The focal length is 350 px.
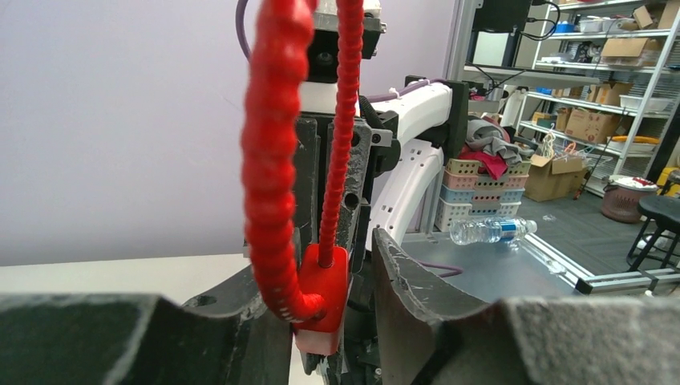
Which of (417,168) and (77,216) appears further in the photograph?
(77,216)

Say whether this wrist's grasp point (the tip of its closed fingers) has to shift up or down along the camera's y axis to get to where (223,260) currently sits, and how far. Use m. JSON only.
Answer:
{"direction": "down", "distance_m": 0.117}

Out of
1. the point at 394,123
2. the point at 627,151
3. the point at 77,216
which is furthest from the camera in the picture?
the point at 627,151

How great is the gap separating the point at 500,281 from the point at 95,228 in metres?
0.821

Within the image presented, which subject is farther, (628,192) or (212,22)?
(628,192)

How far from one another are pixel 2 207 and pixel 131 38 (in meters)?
0.394

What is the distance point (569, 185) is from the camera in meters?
3.505

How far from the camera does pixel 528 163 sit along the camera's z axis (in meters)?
0.815

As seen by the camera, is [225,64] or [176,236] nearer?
[225,64]

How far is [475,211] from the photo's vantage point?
0.836 meters

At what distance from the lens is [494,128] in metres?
0.800

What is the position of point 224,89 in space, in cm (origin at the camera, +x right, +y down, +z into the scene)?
(-22.1, -19.4, 64.3)

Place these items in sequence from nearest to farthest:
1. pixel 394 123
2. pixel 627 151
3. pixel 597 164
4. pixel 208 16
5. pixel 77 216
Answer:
pixel 394 123
pixel 208 16
pixel 77 216
pixel 627 151
pixel 597 164

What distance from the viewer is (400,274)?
93mm

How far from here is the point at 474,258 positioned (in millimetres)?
770

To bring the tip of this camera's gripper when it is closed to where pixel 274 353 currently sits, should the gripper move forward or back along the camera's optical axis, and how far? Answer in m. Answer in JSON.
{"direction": "back", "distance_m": 0.061}

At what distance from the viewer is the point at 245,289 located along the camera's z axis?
0.083 meters

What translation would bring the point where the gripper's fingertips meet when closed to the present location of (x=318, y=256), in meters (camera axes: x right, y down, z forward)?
(-0.006, 0.004, -0.029)

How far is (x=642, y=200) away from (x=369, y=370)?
87.72 inches

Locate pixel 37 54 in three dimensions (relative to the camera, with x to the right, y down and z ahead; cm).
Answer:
(-49.4, -22.4, 55.4)

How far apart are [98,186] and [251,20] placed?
426 mm

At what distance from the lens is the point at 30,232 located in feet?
2.140

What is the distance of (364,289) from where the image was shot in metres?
0.438

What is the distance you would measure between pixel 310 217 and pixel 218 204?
60.3 centimetres

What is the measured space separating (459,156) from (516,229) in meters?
0.227

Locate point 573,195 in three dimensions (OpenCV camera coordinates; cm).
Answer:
(240.5, 2.1, 355.4)

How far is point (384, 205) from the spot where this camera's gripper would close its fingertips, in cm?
34.3
